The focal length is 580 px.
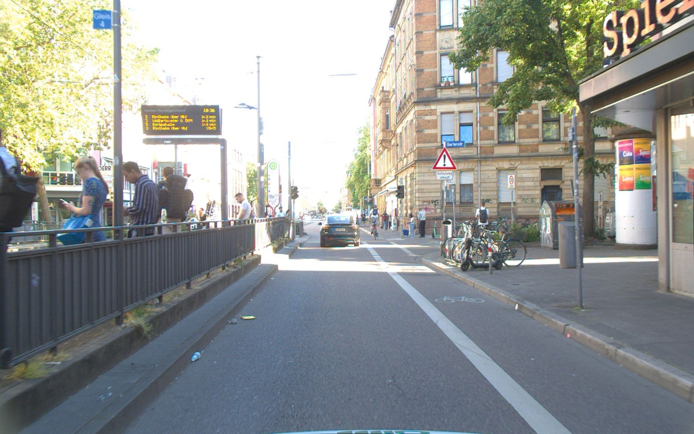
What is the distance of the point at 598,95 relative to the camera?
10.1m

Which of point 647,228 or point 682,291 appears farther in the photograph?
point 647,228

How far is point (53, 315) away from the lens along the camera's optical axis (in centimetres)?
448

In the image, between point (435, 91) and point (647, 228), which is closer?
point (647, 228)

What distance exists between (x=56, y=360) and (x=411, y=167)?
3793cm

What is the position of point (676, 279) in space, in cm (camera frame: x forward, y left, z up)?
(964, -535, -104)

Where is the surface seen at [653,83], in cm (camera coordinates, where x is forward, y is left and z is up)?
(846, -436, 179)

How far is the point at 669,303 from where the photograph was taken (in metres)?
8.67

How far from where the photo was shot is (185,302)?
7750 mm

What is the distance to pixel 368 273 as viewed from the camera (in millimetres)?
15359

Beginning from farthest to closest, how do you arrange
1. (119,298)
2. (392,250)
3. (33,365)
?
(392,250) > (119,298) > (33,365)

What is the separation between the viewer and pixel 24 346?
4008 mm

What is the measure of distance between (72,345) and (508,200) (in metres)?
35.2

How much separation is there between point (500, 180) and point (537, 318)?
99.2 ft

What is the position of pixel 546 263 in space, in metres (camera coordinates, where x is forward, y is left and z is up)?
(15.96, -5.30, -1.30)

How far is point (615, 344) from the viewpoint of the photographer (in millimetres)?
6508

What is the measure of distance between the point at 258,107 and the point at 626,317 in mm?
14678

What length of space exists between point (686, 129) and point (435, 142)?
1154 inches

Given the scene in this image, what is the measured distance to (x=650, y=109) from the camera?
32.7 feet

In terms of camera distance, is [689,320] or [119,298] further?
[689,320]

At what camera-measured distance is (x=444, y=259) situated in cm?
1885

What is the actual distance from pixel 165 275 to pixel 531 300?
5780mm

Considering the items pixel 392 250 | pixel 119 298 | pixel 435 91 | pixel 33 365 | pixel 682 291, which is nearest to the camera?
pixel 33 365
